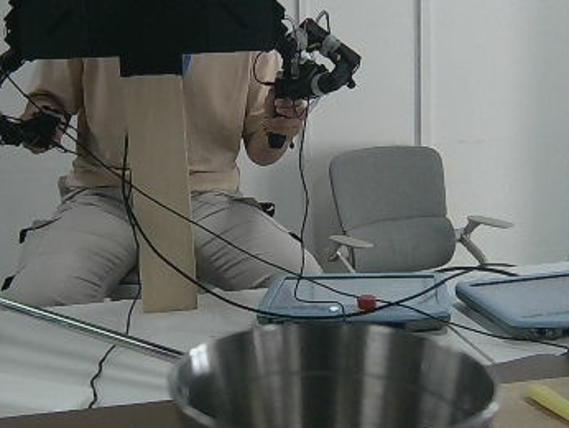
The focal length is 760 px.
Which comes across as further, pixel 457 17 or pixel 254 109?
pixel 457 17

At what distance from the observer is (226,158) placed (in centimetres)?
176.3

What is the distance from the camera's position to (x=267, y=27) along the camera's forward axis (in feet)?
4.08

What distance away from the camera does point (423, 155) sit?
260.9 centimetres

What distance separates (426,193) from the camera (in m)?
2.63

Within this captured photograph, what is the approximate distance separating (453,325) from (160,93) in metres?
0.58

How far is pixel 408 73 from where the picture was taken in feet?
8.76

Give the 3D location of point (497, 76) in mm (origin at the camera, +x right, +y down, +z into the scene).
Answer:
(755, -487, 2749)

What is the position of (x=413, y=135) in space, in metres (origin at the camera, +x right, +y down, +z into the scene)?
(0.455, -0.275, 2.718)

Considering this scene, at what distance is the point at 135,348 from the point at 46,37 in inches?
20.39

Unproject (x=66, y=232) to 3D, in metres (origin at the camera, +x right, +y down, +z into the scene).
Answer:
(-0.440, 0.038, 1.534)

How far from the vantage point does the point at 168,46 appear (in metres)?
1.22

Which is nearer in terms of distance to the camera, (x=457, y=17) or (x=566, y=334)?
(x=566, y=334)

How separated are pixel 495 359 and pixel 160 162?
1.976 feet

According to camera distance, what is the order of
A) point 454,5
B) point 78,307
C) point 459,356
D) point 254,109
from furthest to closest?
1. point 454,5
2. point 254,109
3. point 78,307
4. point 459,356

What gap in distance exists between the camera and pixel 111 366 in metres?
1.05

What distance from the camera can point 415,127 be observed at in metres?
2.71

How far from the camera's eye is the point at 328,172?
2.67m

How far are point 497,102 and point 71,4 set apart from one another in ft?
6.32

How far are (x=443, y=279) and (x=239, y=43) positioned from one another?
0.52 metres

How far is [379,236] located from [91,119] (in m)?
1.13

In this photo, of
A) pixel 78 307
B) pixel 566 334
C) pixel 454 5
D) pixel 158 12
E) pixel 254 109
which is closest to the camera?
pixel 566 334

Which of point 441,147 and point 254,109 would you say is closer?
point 254,109
